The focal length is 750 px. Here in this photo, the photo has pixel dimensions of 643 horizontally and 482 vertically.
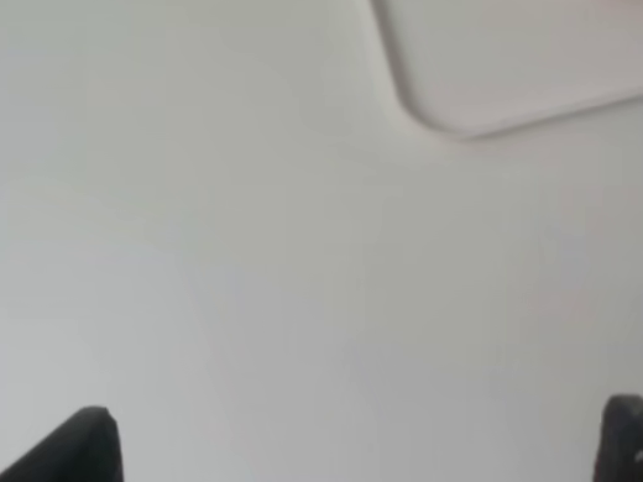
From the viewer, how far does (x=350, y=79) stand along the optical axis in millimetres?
412

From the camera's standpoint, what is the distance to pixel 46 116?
0.417m

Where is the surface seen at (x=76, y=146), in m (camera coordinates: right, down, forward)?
(-0.134, -0.052, 0.412)

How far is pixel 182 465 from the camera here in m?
0.374

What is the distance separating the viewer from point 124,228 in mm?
401

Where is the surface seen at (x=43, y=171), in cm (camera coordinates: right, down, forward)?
(-15.0, -3.8, 41.0)

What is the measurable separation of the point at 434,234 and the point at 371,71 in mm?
97

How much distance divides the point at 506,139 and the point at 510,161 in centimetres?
1.3

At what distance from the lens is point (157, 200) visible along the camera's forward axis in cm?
40.4

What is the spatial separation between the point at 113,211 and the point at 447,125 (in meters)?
0.184

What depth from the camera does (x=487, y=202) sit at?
1.291ft

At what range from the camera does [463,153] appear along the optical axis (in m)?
0.400

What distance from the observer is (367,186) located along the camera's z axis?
39.9 cm

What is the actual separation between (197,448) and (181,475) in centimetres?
1.5

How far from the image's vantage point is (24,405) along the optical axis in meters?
0.384

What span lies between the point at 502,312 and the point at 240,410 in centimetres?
14.1

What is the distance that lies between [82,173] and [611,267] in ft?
0.926

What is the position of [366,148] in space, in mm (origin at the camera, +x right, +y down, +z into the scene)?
(24, -50, 404)
